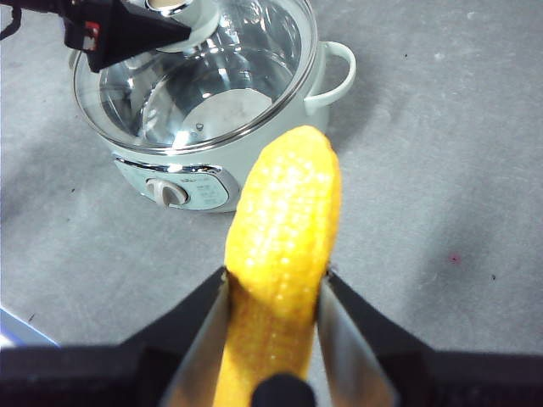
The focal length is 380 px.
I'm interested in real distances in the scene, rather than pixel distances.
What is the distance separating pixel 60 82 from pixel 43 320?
0.356 metres

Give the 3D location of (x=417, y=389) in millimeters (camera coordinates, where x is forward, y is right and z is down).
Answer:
(64, 23, 31)

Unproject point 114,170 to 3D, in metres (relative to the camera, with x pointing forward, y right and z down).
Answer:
(0.489, -0.208, -0.040)

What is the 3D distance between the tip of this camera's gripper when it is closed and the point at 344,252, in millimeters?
272

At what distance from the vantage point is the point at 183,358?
0.080 m

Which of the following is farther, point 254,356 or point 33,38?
point 33,38

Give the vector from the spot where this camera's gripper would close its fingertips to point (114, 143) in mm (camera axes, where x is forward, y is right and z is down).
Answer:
(204, -144, -78)

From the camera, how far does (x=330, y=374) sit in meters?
0.111

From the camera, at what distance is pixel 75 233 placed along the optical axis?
0.458 m

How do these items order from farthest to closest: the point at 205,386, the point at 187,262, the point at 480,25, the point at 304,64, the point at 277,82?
the point at 480,25 → the point at 277,82 → the point at 187,262 → the point at 304,64 → the point at 205,386

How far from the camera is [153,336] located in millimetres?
83

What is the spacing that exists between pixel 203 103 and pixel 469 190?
32.6cm

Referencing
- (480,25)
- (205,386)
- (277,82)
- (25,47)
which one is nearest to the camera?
(205,386)

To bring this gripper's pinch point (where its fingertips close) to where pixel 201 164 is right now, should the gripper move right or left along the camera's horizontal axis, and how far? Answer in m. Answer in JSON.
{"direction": "left", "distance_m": 0.066}

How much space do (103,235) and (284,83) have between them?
0.276m

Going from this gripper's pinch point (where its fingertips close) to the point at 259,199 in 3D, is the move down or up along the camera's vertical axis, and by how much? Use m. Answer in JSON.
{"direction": "up", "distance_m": 0.027}

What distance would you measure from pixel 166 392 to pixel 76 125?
0.550m

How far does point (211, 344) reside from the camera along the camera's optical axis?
10.2 cm

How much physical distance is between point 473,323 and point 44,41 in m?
0.730

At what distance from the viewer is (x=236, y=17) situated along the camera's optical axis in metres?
0.416

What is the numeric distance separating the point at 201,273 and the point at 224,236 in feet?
0.152

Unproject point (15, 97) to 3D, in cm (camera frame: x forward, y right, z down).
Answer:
(58.0, -39.7, -15.8)

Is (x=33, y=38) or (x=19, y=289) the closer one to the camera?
(x=19, y=289)

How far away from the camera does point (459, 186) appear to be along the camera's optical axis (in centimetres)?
40.6

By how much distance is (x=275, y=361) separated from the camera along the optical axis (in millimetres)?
118

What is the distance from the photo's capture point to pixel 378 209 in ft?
1.347

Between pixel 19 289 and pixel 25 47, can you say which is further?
pixel 25 47
